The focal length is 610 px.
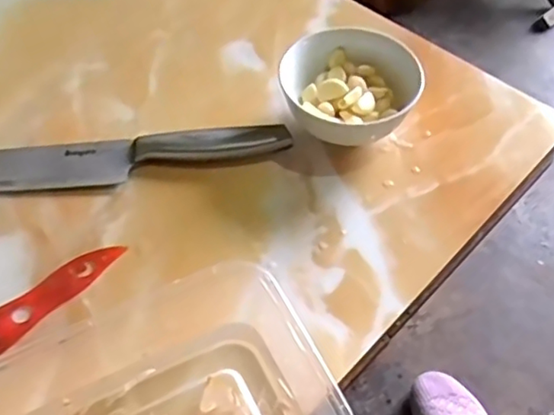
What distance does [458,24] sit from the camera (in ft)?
4.023

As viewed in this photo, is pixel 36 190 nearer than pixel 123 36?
Yes

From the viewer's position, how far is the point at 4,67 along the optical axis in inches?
21.83

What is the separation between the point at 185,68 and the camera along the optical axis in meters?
0.561

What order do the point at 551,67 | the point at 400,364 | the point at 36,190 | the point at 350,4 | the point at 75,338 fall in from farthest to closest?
the point at 551,67 > the point at 400,364 > the point at 350,4 > the point at 36,190 > the point at 75,338

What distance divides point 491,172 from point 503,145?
34mm

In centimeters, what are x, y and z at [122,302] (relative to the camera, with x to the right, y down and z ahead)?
(-10.6, 6.6, 42.4)

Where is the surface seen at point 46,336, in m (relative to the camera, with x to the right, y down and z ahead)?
(-0.152, 0.086, 0.408)

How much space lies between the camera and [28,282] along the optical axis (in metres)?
0.435

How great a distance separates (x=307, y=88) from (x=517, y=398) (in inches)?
19.74

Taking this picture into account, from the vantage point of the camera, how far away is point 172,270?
1.438ft

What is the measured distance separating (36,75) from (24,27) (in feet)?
0.209

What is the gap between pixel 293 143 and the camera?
494 millimetres

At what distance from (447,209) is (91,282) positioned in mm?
267

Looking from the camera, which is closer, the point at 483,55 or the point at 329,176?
the point at 329,176

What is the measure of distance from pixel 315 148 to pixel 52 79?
0.242m

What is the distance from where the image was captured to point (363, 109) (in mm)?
479

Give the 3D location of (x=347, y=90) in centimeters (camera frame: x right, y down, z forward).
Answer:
(5.6, -9.3, 48.7)

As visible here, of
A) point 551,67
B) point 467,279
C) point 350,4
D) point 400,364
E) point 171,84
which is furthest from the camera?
point 551,67

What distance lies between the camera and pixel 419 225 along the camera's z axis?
1.487 feet

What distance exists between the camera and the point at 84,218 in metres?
0.465

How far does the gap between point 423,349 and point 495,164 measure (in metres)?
0.376

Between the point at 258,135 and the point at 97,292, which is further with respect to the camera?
the point at 258,135
